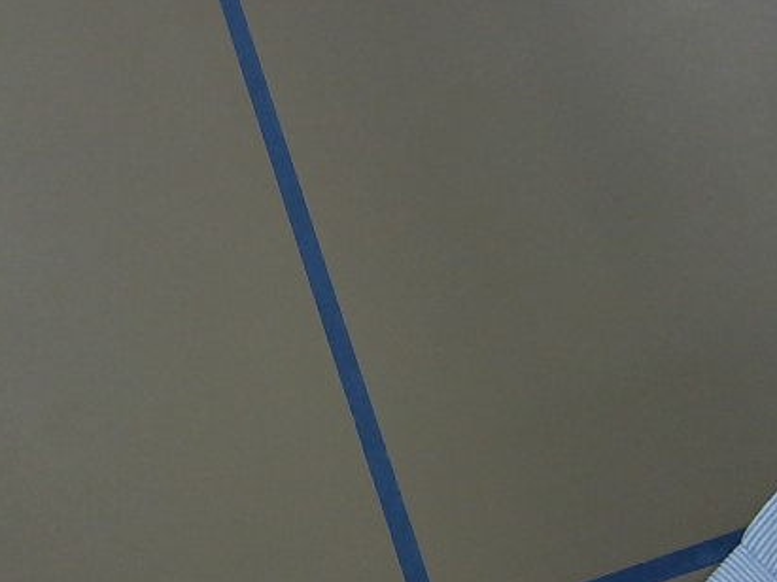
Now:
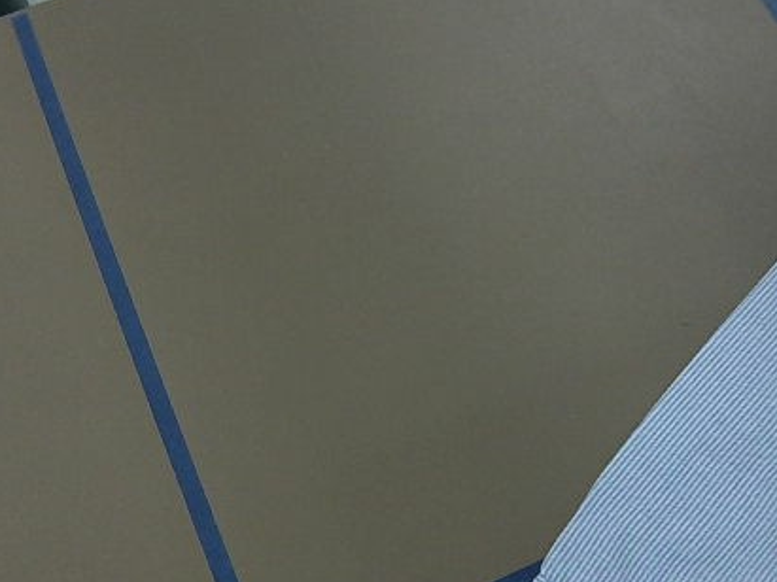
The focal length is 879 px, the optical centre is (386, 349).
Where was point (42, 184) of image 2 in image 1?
[217, 82]
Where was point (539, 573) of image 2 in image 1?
[740, 543]
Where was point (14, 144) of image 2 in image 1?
[189, 38]
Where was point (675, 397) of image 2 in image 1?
out of view
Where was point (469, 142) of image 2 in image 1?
[688, 58]
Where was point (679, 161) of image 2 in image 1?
out of view
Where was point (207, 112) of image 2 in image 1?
[395, 11]
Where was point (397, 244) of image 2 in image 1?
[600, 168]
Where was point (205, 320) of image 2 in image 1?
[384, 239]
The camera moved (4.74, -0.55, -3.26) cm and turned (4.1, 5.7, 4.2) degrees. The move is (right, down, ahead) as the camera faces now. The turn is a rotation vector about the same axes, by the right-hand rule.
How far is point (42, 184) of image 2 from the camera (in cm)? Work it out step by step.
Same point in image 1: (217, 82)
Lens distortion: small
Without the rotation = (217, 82) rotated by (-4.1, -5.7, -4.2) degrees = (111, 160)
Parallax in x = 111 - 42 = 69 px
Pixels from centre = 111 - 386 = -275 px
Depth = (focal length * move right - pixels from centre * move ahead) / parallax = (879 * 4.74 - (-275) * (-3.26)) / 69 = (4166.46 - 896.5) / 69 = 3269.96 / 69 = 47.4 cm
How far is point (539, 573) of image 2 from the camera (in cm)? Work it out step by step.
Same point in image 1: (740, 543)
Lens distortion: small
Without the rotation = (740, 543) rotated by (-4.1, -5.7, -4.2) degrees = (662, 579)
Parallax in x = 662 - 539 = 123 px
Pixels from centre = 662 - 386 = 276 px
Depth = (focal length * move right - pixels from centre * move ahead) / parallax = (879 * 4.74 - 276 * (-3.26)) / 123 = (4166.46 - (-899.76)) / 123 = 5066.22 / 123 = 41.2 cm
